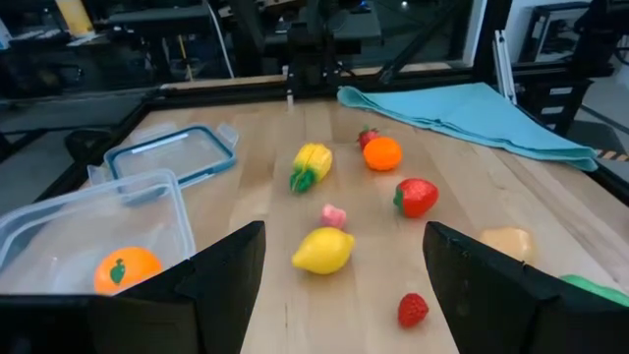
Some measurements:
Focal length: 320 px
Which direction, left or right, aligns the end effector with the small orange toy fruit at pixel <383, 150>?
Going by the photo, right.
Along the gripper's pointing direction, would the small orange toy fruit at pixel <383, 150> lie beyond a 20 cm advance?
yes
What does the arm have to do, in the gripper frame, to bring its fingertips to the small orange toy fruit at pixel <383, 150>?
It's 8.0 cm right, 5.6 cm down and 32.9 cm forward.
